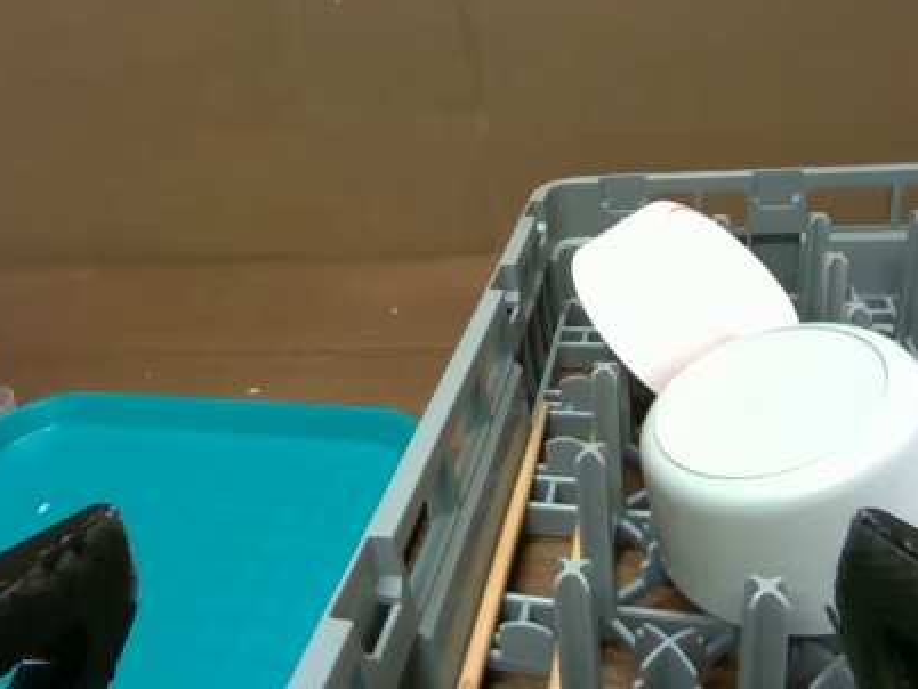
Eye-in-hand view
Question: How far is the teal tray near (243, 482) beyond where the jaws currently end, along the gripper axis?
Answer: around 9.7 inches

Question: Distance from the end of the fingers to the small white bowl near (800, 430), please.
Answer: around 6.4 inches

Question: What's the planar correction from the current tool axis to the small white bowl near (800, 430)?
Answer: right by 3.8 inches, down by 2.6 inches

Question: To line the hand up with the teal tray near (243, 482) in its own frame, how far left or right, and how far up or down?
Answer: left by 5.2 inches, down by 7.8 inches

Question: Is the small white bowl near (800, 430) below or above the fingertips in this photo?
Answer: above

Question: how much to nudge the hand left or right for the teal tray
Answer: left by 5.2 inches

